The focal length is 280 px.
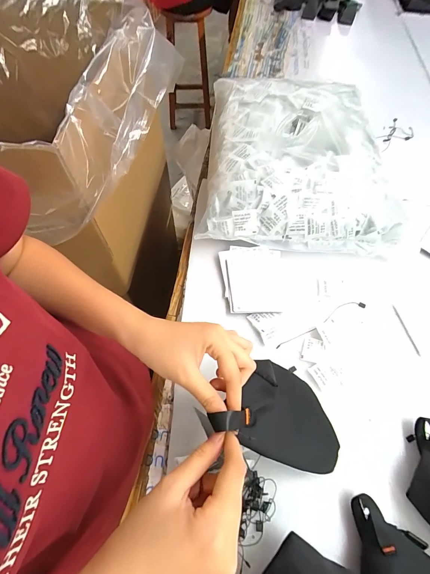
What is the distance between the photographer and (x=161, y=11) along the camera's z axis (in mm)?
1667

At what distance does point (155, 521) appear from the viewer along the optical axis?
0.187m

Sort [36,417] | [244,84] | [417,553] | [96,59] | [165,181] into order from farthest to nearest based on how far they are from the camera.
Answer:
[165,181]
[244,84]
[96,59]
[417,553]
[36,417]

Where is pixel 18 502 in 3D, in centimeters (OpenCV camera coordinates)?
(-13.2, 14.5, 19.1)

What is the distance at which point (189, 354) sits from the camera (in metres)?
0.249

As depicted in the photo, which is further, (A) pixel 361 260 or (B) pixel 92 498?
(A) pixel 361 260

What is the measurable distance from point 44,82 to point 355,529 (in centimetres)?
105.0

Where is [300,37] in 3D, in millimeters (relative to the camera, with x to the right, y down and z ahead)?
(335, -976, 1112)

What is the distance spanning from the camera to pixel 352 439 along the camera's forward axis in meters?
0.381

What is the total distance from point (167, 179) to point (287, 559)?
3.363 feet

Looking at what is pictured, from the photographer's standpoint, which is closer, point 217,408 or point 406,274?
point 217,408

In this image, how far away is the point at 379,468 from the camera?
14.31 inches

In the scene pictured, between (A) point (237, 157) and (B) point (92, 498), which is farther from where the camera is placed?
(A) point (237, 157)

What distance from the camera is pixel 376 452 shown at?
0.373 metres

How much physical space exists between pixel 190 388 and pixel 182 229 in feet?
3.715

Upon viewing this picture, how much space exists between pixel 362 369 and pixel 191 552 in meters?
0.344

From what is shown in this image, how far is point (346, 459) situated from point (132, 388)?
0.950 feet

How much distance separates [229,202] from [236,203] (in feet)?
0.045

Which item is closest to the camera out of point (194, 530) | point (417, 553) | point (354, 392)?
point (194, 530)

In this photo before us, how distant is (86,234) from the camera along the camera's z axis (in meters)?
0.498

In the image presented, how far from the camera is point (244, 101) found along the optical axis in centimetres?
59.4

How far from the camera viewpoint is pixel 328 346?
43.3cm

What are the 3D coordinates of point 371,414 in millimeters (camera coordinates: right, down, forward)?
(217, 177, 394)
